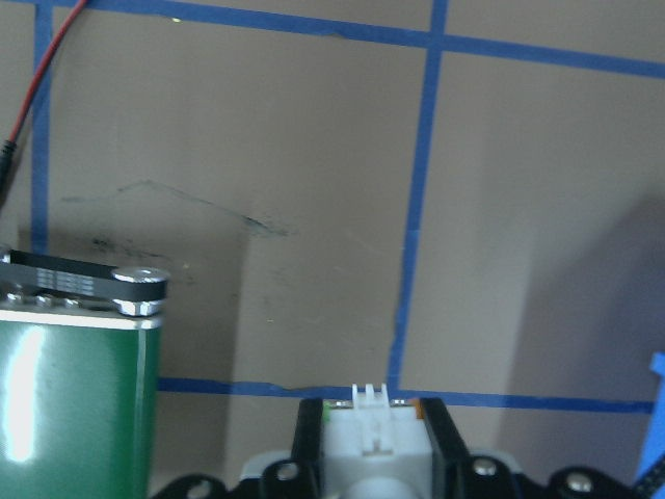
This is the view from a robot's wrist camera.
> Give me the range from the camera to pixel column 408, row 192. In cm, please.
32 centimeters.
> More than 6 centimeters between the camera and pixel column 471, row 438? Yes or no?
Yes.
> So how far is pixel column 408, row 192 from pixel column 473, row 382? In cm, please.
14 centimeters.
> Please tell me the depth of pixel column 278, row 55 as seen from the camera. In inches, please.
12 inches.
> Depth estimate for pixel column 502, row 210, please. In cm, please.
33 centimeters.
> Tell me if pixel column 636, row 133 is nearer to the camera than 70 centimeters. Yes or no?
Yes.
